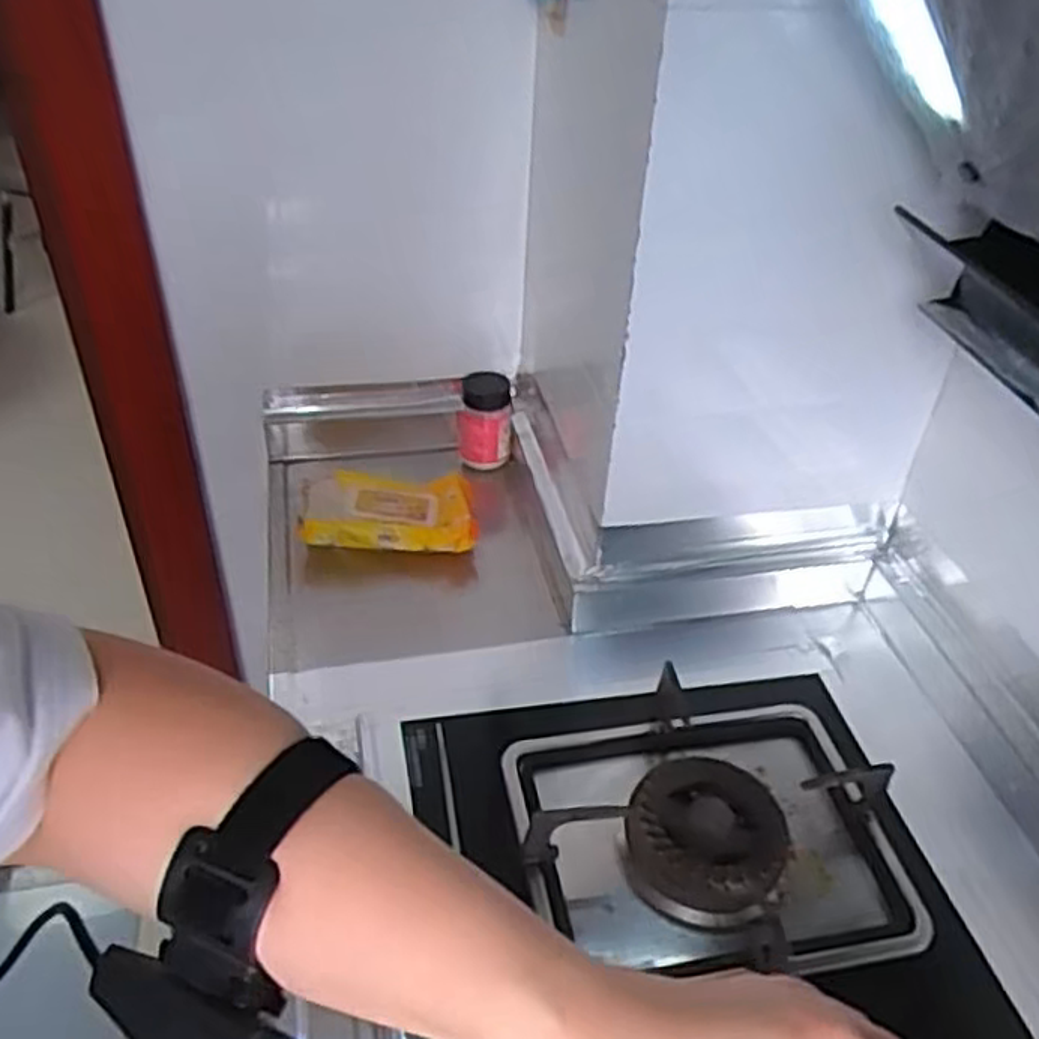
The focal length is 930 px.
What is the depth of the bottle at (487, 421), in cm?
105.6
